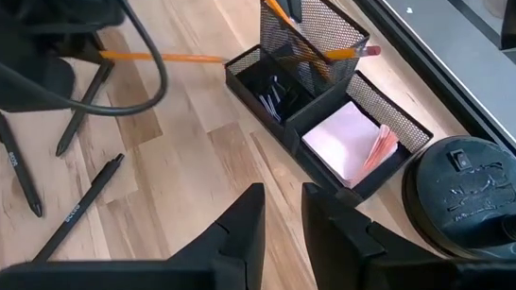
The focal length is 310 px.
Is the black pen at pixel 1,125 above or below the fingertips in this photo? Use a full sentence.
The black pen at pixel 1,125 appears above the fingertips in the photo.
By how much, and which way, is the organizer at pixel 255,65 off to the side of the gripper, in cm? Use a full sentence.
The lateral move that lines the hand up with the organizer at pixel 255,65 is 1.5 cm left.
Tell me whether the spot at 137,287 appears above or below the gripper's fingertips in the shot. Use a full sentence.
The spot at 137,287 appears below the gripper's fingertips in the shot.
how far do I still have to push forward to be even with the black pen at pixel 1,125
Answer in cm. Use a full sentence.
The gripper's remaining advance to be level with the black pen at pixel 1,125 is 22.4 cm.
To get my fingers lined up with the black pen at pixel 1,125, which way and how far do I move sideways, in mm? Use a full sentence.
The lateral shift required before the jaws line up with the black pen at pixel 1,125 is 294 mm left.
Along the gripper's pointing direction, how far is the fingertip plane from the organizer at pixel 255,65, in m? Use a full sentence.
The organizer at pixel 255,65 lies ahead of the gripper tips, along the gripper axis, by 0.277 m.
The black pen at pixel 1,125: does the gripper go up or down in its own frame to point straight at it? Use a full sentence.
To aim directly at the black pen at pixel 1,125, the end effector must shift, in its own frame, down.
